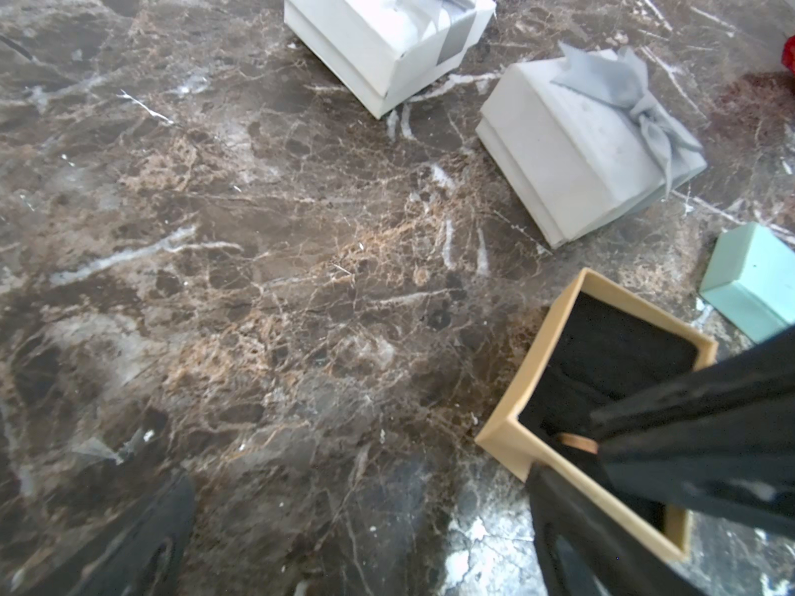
(1) What's the forward offset of the tan lift-off lid box at (511, 439) from the fingertips along the tool axis?
Solution: 0.010 m
(2) The gripper must shift which way to line up with the tan lift-off lid box at (511, 439), left or right?
(A) left (B) right
Solution: B
